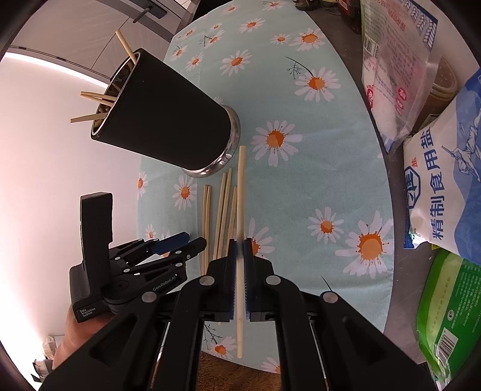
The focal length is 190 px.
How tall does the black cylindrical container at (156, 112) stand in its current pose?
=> 159 millimetres
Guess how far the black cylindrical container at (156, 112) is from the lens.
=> 142 millimetres
